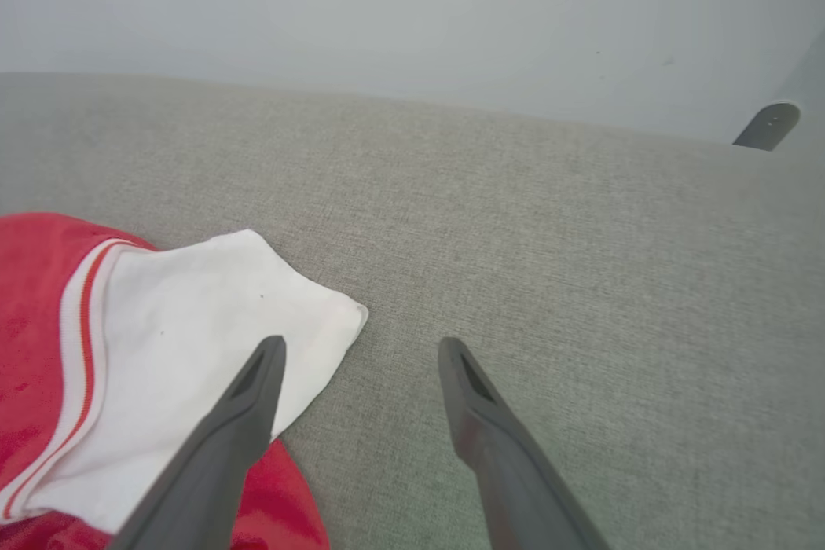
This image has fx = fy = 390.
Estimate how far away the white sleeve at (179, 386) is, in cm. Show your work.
Physical span ≈ 12.6 cm
Edge pixels: (94, 526), (268, 244)
Span in pixels = √((268 − 94)² + (526 − 244)²) = 331 px
Depth = focal length × physical span ÷ span in pixels = 390 × 12.6 ÷ 331 = 14.8 cm
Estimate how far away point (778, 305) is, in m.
0.170
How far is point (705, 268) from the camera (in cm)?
18.2
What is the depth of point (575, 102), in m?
0.400
